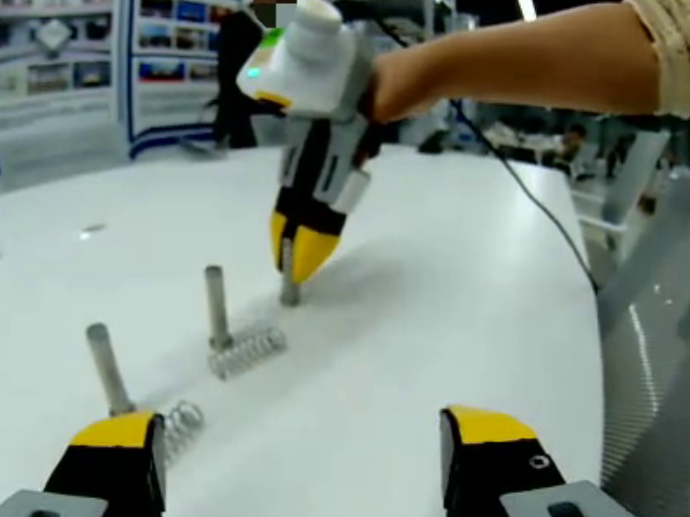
**Need to know if the surface at <100, 205> is further from the camera than the surface at <144, 135>.
[A] Yes
[B] No**
B

**Can you tell how far the surface at <163, 276> is from the camera?
[A] 0.149 m
[B] 0.323 m
[C] 0.700 m**
B

**Estimate depth: the surface at <184, 234>.
[A] 0.238 m
[B] 0.434 m
[C] 0.791 m
[D] 1.443 m**
B

**Report the depth difference of the surface at <327, 119> with respect to the surface at <572, 402>.
[A] 0.063 m
[B] 0.040 m**
A

**Tell me the distance between the surface at <100, 205> and the surface at <327, 119>.
[A] 1.628 m
[B] 0.911 m
[C] 0.509 m**
C

**So how far away from us is the surface at <173, 301> in this picture?
[A] 0.828 m
[B] 0.486 m
[C] 0.167 m
[D] 0.285 m**
D

**how far apart the surface at <572, 402> and the surface at <184, 234>
[A] 0.442 m
[B] 0.282 m**
A

